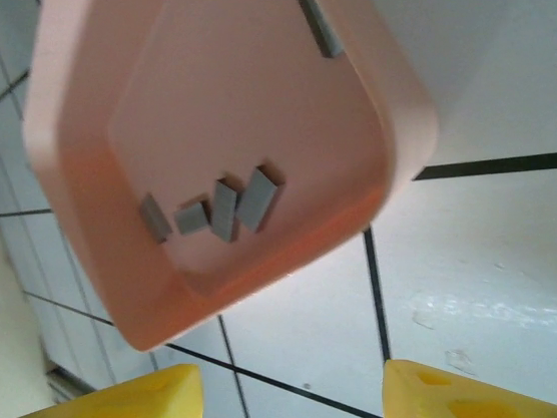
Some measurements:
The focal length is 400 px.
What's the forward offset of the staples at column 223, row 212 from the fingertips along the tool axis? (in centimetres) 9.8
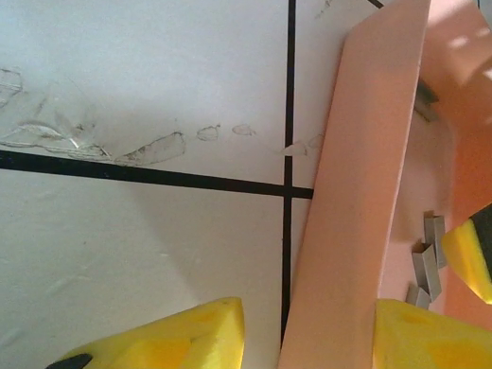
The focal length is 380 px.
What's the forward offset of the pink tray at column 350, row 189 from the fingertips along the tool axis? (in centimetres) 4.0
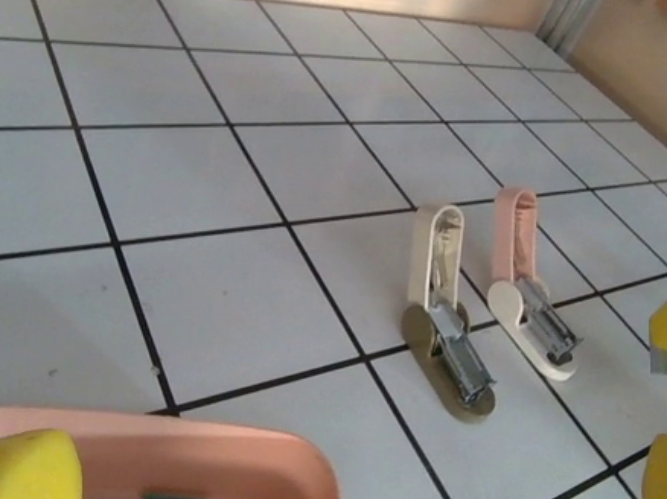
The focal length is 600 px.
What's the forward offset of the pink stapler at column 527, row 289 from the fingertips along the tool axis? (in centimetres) 23.8
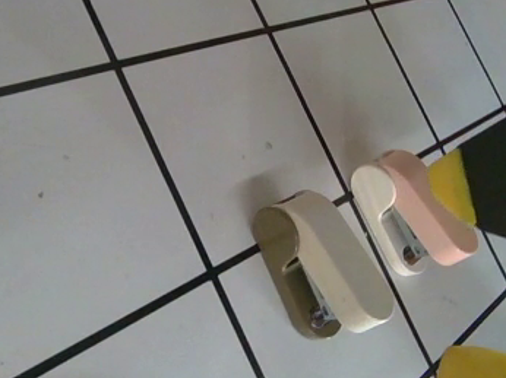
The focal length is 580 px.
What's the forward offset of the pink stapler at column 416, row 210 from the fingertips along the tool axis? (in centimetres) 17.8
